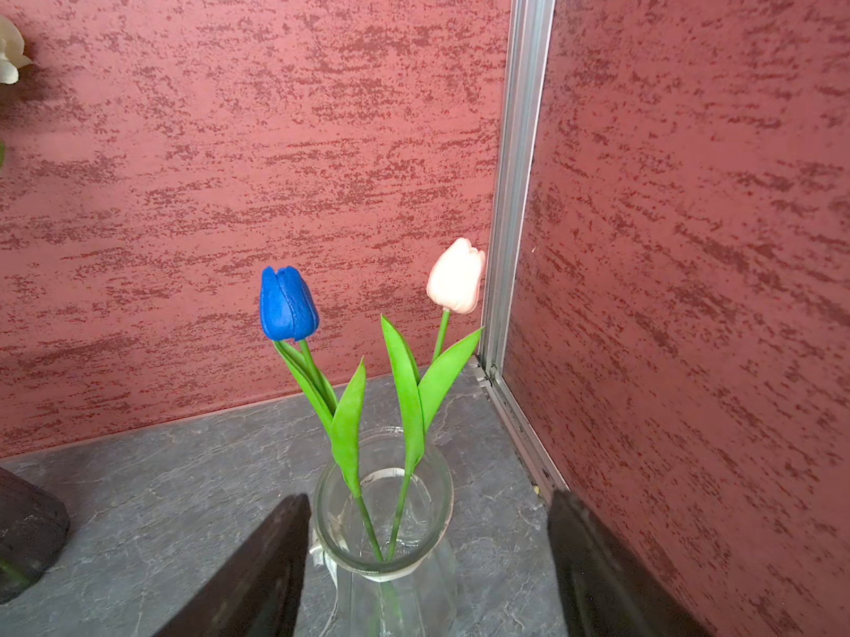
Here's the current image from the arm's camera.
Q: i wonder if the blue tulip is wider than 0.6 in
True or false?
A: true
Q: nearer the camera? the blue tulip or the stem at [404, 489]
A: the blue tulip
